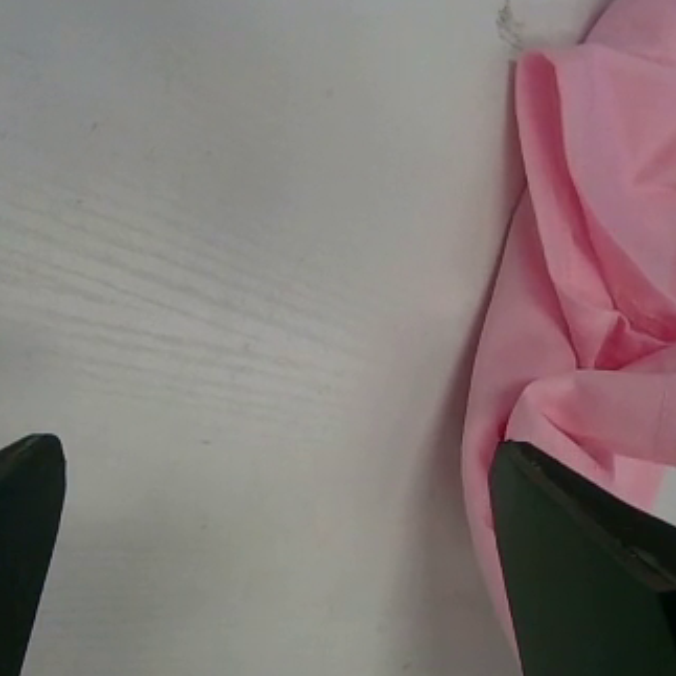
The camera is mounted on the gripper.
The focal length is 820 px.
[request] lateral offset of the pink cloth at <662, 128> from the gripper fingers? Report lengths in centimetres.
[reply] 15.1 cm to the right
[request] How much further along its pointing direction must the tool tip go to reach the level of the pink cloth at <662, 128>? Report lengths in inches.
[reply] 8.0 in
